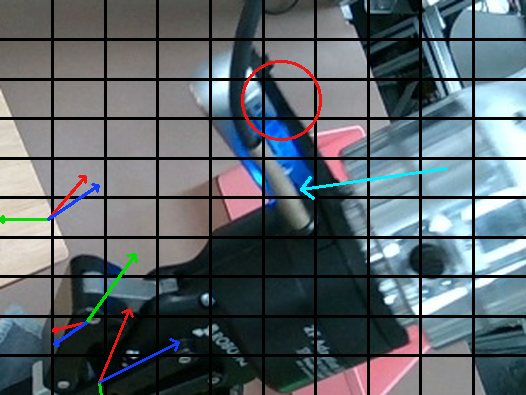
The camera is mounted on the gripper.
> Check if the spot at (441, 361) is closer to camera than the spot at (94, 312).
No
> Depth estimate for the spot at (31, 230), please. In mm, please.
560
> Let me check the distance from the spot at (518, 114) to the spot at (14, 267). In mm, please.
417
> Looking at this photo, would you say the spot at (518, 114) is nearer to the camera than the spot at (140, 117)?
Yes
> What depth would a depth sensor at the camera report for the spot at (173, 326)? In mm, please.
285
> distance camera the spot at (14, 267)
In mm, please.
534
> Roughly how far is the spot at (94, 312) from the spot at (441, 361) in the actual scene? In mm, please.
1044
